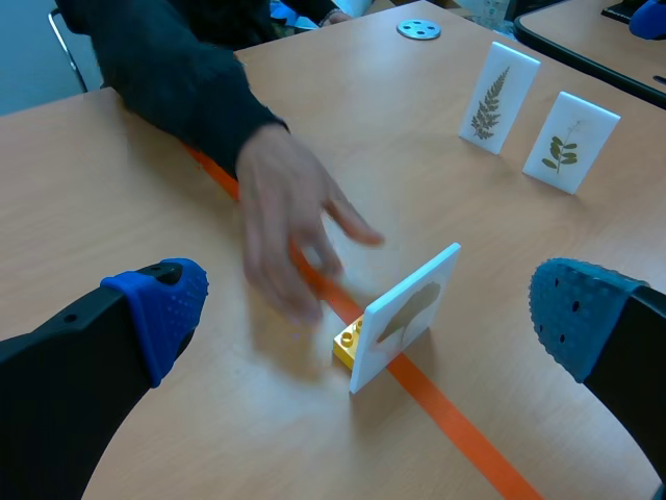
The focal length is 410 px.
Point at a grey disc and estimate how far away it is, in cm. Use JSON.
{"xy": [412, 28], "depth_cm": 69.7}
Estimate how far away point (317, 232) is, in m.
0.311
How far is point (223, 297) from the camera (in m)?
0.346
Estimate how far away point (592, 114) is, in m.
0.400
